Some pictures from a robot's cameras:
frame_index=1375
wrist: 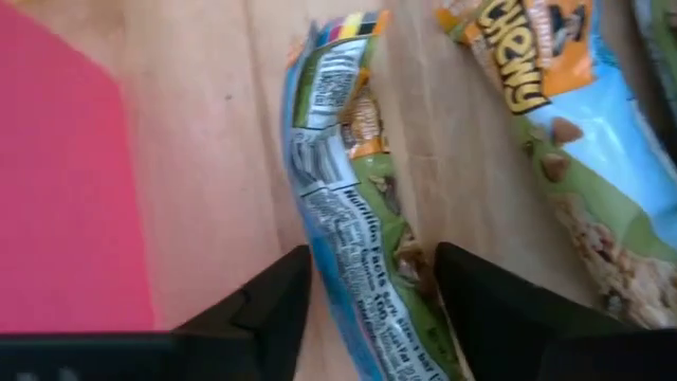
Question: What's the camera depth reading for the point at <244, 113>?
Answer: 10.3 cm from the camera.

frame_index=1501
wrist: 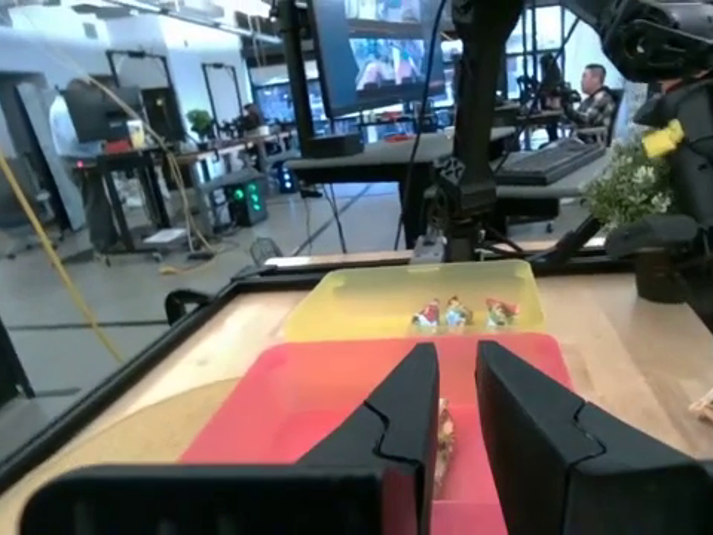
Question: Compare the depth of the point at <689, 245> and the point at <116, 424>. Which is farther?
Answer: The point at <116, 424> is farther.

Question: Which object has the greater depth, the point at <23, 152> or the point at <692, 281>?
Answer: The point at <23, 152> lies farther out.

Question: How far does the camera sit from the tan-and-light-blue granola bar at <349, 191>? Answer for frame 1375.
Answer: I'd estimate 8.1 cm.

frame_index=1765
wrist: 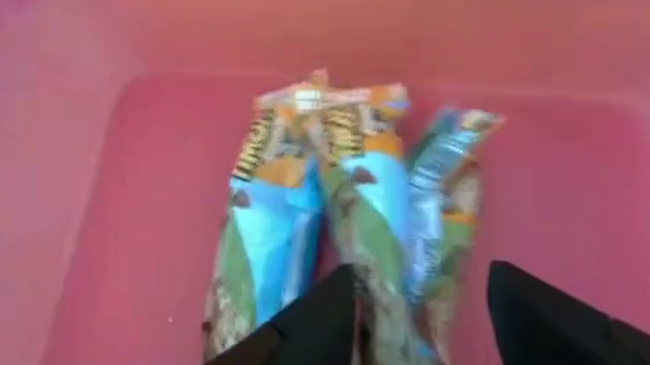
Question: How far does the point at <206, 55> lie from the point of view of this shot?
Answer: Roughly 20.2 cm.

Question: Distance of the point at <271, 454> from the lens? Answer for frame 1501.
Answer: Depth: 41.7 cm.

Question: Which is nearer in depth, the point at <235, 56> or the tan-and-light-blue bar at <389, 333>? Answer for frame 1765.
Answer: It's the tan-and-light-blue bar at <389, 333>.

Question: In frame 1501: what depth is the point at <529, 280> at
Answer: That's 53.6 cm.

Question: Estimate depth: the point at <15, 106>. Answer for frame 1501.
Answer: It's 496.7 cm away.

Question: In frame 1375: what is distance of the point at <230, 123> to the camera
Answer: Roughly 10.3 cm.

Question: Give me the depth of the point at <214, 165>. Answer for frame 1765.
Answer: The depth is 19.0 cm.

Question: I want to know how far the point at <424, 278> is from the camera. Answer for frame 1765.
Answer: It's 12.0 cm away.

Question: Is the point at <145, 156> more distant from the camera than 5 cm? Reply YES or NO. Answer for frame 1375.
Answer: YES

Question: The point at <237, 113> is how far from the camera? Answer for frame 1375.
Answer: Depth: 10.3 cm.

